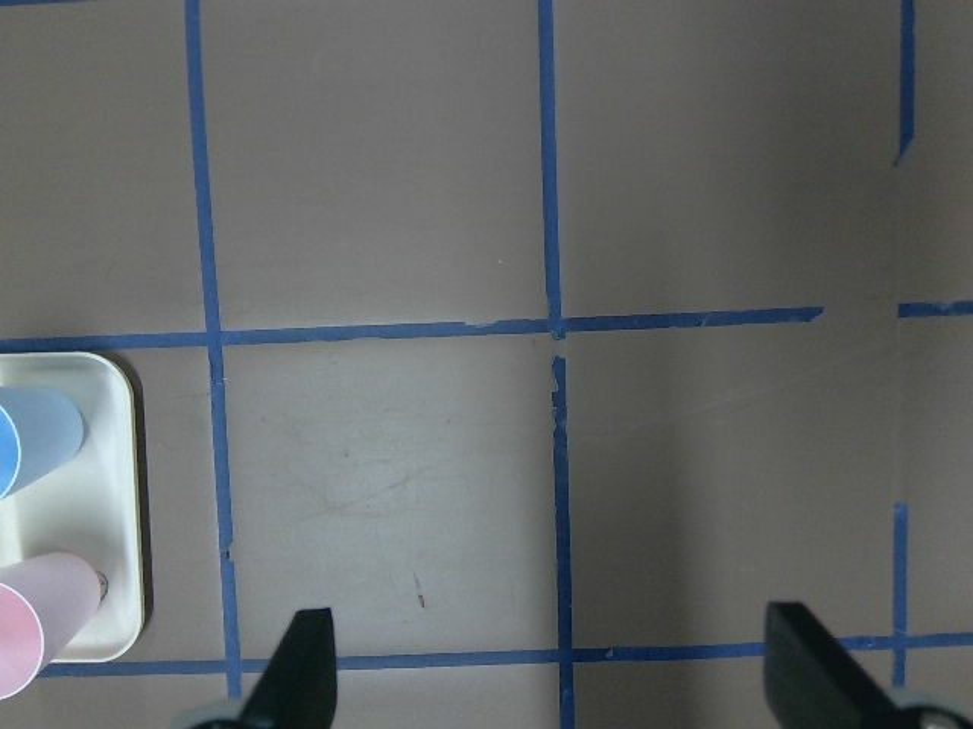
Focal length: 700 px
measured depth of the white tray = 499 millimeters
